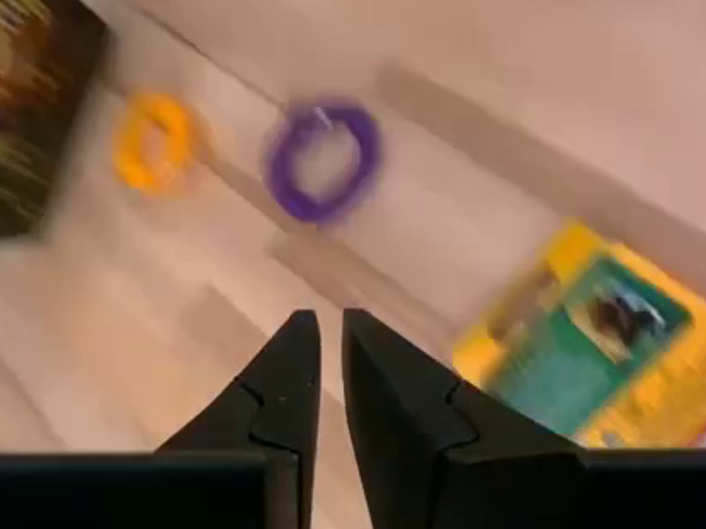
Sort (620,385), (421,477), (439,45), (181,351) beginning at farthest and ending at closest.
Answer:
(181,351), (439,45), (620,385), (421,477)

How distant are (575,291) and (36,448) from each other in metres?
0.305

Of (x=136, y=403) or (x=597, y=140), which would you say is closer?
(x=597, y=140)

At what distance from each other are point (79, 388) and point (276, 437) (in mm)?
286

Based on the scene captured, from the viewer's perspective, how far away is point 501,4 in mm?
219

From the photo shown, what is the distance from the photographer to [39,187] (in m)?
0.309

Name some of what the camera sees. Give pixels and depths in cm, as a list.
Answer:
- flat yellow-and-green printed box (630, 352): 19.3 cm

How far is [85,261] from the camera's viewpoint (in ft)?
0.988

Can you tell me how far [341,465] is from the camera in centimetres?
24.1

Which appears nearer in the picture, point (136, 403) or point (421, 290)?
point (421, 290)

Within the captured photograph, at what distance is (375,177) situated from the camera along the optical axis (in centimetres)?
23.7

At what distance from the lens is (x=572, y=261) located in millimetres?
205

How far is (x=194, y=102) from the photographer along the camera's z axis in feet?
0.896

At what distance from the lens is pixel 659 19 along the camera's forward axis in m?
0.200

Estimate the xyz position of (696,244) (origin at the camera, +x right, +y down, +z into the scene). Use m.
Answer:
(0.111, -0.007, 0.195)

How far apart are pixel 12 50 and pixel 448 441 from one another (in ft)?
1.110

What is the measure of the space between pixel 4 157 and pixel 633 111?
0.321 metres

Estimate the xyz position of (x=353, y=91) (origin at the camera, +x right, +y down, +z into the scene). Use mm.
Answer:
(-1, -76, 241)
